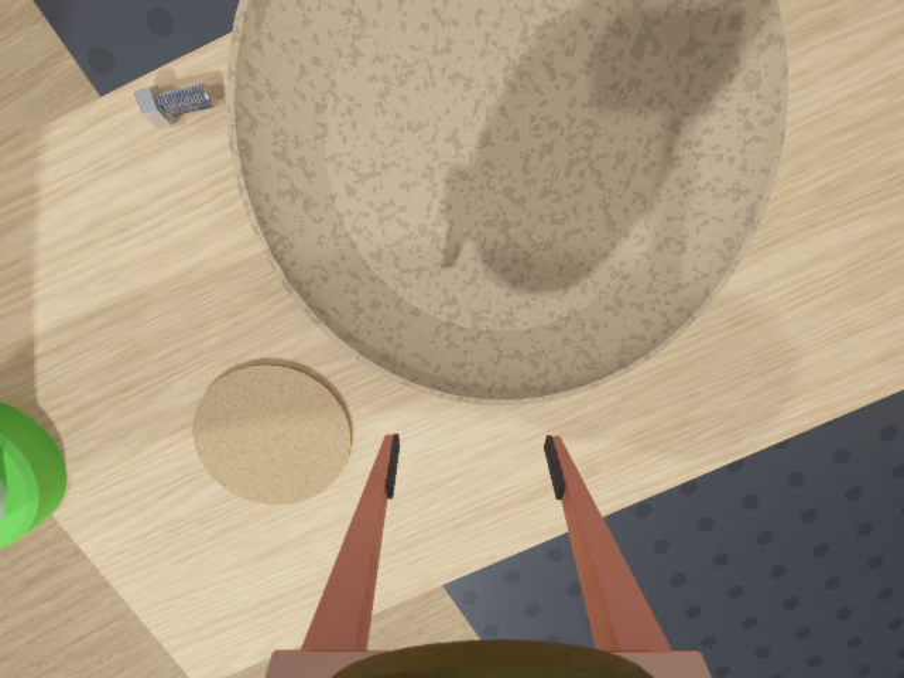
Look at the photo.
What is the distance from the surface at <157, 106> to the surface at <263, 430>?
17 centimetres.
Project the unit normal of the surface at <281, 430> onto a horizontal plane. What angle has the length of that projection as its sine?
0°.
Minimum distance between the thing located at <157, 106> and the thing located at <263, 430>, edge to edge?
12 centimetres.
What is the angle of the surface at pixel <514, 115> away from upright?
90°.
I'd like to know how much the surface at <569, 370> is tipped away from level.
37°.
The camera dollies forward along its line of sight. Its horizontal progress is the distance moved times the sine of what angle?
14°.
